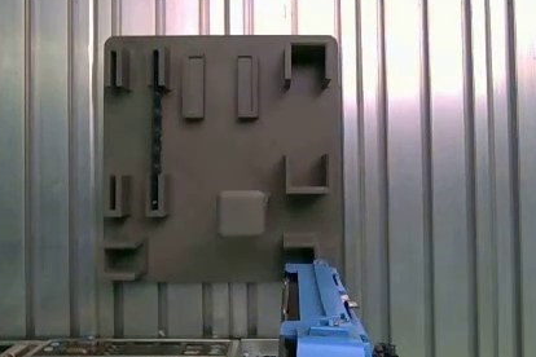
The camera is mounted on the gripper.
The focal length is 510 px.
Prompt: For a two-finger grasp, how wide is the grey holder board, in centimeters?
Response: 20.8 cm

